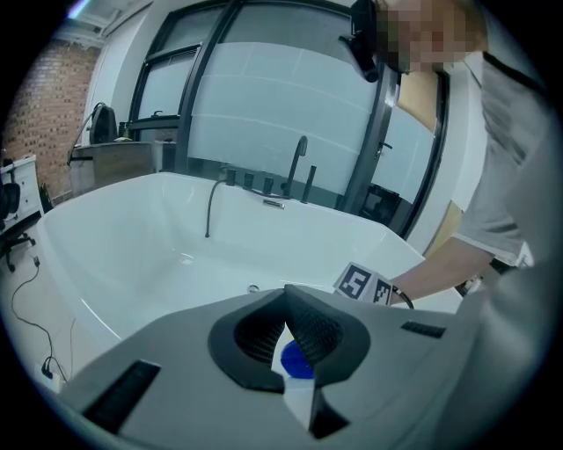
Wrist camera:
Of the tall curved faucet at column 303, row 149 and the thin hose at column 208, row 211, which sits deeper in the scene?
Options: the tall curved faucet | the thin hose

the thin hose

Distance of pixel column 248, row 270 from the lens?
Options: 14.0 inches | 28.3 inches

28.3 inches

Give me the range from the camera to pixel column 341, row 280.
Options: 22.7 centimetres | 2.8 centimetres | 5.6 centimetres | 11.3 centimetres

22.7 centimetres

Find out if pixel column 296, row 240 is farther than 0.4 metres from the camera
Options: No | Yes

Yes

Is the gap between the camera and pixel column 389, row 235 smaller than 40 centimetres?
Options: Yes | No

No

